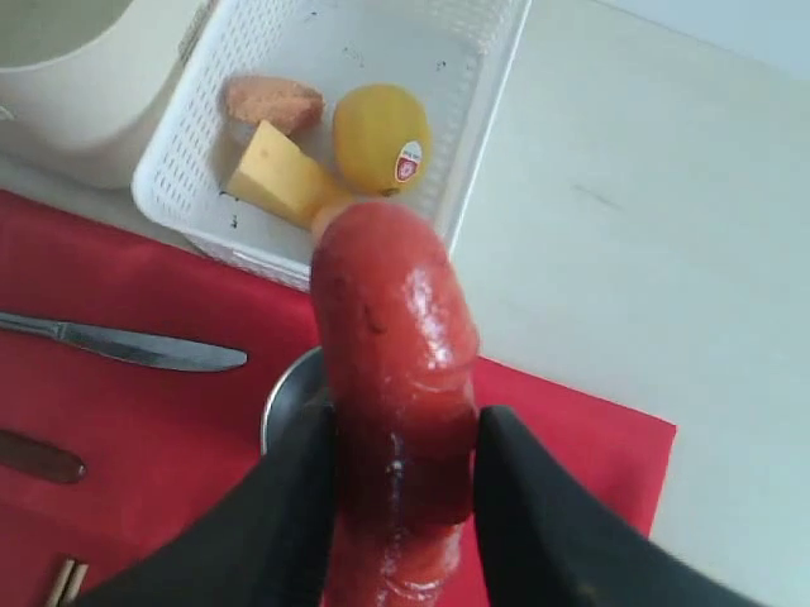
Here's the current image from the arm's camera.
Q1. Width across the cheese wedge, please. Measure in cm. Answer in JSON.
A1. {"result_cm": 5.0}

Q2. At what distance from the camera does the cheese wedge appear (cm)? Answer in JSON.
A2. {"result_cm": 33.9}

Q3. How far is it from the yellow fruit seen at (x=381, y=129) over to the cheese wedge seen at (x=276, y=177) (cm)? Answer in JSON.
A3. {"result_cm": 6.3}

